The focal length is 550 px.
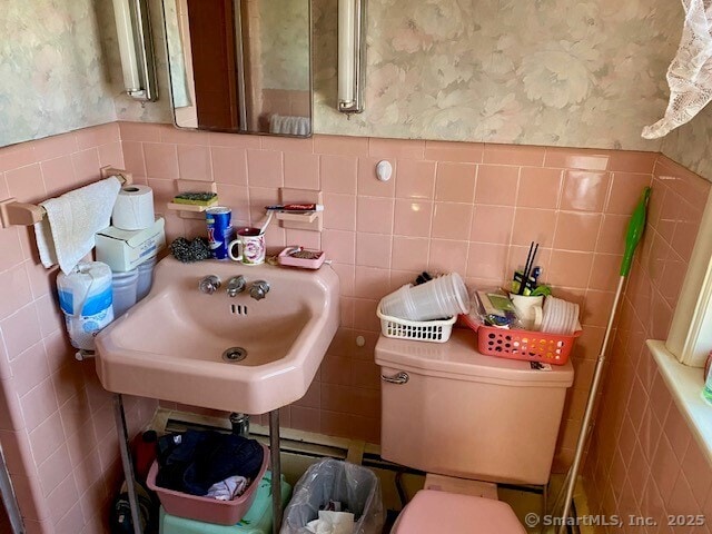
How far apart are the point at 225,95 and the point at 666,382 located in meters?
1.25

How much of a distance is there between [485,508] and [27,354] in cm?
116

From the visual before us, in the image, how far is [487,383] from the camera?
141 cm

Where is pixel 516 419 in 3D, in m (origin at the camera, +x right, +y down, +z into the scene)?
(0.42, 0.40, 1.43)

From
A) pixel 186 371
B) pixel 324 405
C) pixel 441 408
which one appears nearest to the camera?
pixel 186 371

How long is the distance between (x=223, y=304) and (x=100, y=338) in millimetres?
365

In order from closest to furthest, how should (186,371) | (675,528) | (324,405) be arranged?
(675,528) → (186,371) → (324,405)

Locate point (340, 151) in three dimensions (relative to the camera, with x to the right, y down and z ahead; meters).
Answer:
(-0.04, -0.31, 1.47)

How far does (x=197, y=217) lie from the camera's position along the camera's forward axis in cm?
164

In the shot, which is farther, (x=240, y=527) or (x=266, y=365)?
(x=240, y=527)

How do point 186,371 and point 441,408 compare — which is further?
point 441,408

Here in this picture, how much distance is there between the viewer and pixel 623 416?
1386 mm

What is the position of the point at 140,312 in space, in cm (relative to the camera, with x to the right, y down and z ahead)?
(-57, 12, 145)

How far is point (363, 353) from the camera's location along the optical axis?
1.71 m

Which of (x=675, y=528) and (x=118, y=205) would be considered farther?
(x=118, y=205)

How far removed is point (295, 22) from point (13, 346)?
40.2 inches

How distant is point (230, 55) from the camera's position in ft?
4.73

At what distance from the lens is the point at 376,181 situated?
148 centimetres

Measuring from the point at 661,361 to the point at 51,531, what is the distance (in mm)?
1545

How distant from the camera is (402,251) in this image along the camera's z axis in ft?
5.05

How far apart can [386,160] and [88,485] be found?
1.26 meters

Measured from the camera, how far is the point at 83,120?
145cm

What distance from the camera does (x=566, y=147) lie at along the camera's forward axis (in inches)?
53.2
